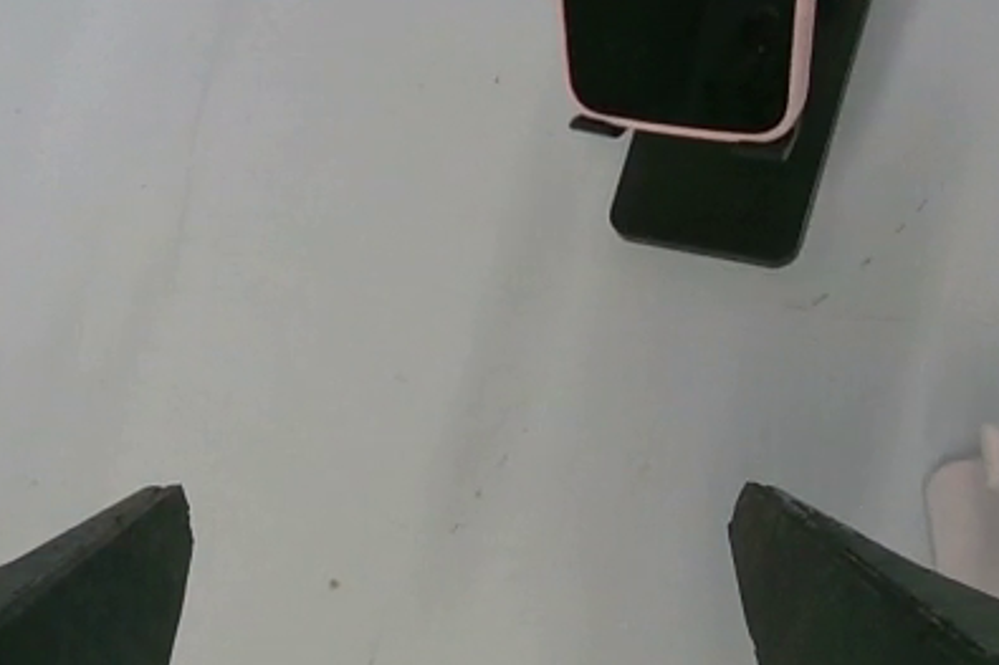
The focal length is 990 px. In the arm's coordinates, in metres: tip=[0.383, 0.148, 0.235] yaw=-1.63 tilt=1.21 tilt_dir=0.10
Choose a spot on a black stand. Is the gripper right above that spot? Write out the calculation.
Black stand: pixel (717, 198)
Spot straight below the gripper: (723, 604)
Offset right in the image ≈ 0.013 m
Offset up in the image ≈ 0.143 m
Image right, in the arm's axes = (cos(yaw), sin(yaw)) = (cos(-1.63), sin(-1.63)) = (-0.059, -0.998)
Image up, in the arm's axes = (-sin(yaw), cos(yaw)) = (0.998, -0.059)
Move = offset right × image right + offset up × image up = 0.013 × (-0.059, -0.998) + 0.143 × (0.998, -0.059) = (0.142, -0.021) m
Goal = tip + move = (0.383, 0.148) + (0.142, -0.021) = (0.525, 0.127) m
Length of the move = √(0.142² + (-0.021)²) = 0.144 m
Lined up (within 0.02 m)? 0.144 ≥ 0.02, so no
